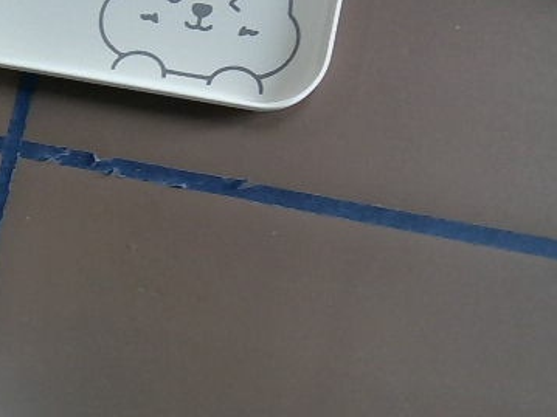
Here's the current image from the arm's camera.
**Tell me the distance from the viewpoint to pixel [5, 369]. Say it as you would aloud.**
three hundred seventy-one millimetres

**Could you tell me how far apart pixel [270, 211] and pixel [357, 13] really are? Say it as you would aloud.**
one hundred eighteen millimetres

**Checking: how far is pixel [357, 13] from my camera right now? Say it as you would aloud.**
three hundred ninety-five millimetres

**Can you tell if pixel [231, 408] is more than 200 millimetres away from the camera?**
yes

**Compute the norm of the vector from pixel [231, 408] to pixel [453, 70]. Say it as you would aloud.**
two hundred eleven millimetres

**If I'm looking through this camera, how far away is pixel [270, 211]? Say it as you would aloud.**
three hundred eighty millimetres

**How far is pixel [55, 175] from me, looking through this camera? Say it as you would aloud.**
three hundred eighty-six millimetres

